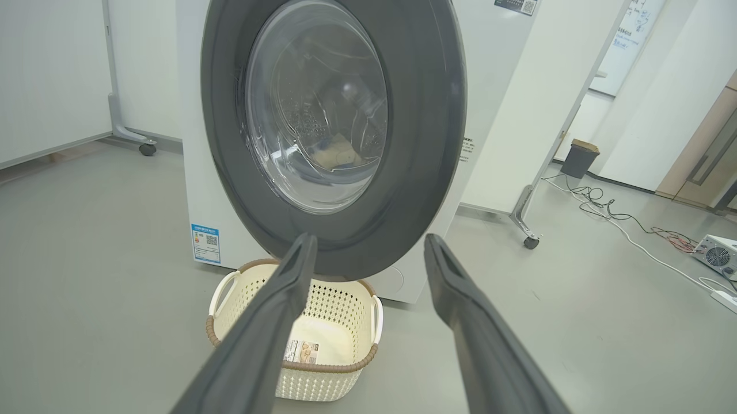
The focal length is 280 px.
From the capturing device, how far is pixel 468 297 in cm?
7.4

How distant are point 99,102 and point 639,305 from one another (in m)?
2.311

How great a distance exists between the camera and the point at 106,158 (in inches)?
44.87

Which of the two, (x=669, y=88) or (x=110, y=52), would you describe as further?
(x=669, y=88)

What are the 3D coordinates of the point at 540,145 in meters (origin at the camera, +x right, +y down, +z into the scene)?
(0.757, -0.246, 1.231)

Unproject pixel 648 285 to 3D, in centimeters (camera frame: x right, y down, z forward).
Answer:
(123.8, 37.4, 120.2)

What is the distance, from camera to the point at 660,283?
1253 mm

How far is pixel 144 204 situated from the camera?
91.4cm

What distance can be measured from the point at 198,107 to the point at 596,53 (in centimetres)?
138.2

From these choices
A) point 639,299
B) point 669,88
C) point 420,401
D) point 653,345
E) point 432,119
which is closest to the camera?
point 432,119

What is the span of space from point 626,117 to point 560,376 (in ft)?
12.129

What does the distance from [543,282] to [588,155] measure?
2.735 meters

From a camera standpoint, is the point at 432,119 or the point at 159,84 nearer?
the point at 432,119

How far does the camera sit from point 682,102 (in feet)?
9.423

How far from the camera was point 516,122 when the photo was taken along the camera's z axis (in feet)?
3.873

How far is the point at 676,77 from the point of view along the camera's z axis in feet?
9.092

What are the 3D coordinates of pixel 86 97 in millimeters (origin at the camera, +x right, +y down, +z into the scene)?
(-1117, -412, 1058)

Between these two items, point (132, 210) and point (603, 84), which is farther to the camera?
point (603, 84)

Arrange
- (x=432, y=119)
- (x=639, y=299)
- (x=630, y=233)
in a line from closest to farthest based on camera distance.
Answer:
(x=432, y=119) < (x=639, y=299) < (x=630, y=233)

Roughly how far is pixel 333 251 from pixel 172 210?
0.790 m

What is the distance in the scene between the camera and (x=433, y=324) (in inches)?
28.81

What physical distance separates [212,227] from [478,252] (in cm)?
93.0

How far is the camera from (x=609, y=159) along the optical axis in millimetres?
3222
